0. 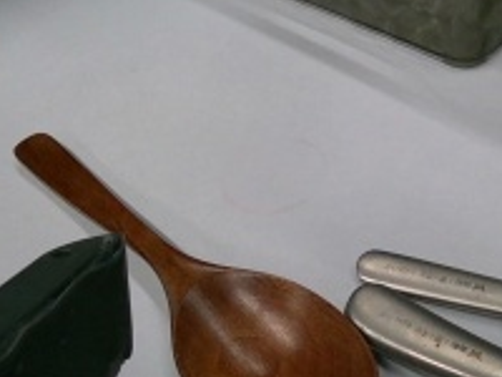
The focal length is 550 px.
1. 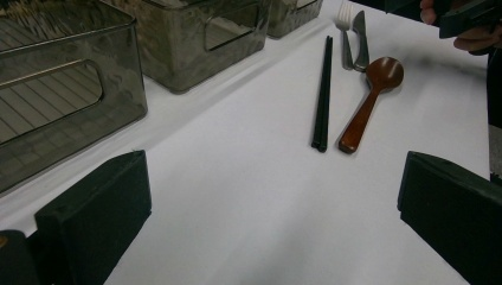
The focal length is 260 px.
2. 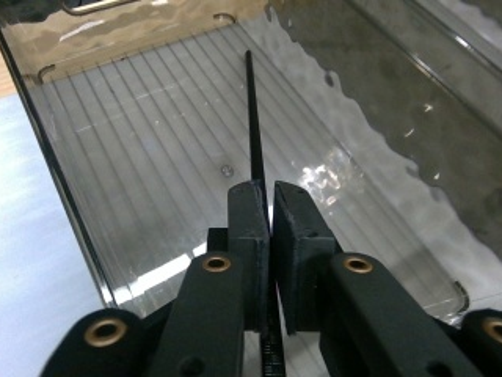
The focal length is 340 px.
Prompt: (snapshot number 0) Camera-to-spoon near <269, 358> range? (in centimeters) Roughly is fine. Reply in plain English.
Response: The depth is 13 centimetres.

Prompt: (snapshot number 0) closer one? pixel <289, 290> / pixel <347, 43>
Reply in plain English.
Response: The closer one is pixel <289, 290>.

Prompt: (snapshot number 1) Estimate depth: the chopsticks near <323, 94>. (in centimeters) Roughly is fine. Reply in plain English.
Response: That's 27 centimetres.

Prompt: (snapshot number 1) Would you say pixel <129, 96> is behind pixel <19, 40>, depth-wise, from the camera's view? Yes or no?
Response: No.

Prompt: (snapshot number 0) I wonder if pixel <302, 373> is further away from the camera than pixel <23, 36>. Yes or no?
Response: No.

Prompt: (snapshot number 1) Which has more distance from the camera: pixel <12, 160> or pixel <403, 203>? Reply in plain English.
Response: Pixel <12, 160> is the more distant one.

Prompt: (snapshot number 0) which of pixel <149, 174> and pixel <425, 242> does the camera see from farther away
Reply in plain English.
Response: Pixel <149, 174>.

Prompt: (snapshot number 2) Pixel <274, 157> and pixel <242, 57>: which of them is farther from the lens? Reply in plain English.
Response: I'd go with pixel <242, 57>.

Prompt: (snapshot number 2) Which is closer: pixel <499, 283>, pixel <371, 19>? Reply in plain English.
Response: That would be pixel <371, 19>.

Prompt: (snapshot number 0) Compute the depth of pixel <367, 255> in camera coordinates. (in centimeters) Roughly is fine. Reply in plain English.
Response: Maybe 16 centimetres.

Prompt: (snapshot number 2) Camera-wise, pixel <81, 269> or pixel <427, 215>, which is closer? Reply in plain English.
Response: Going with pixel <81, 269>.

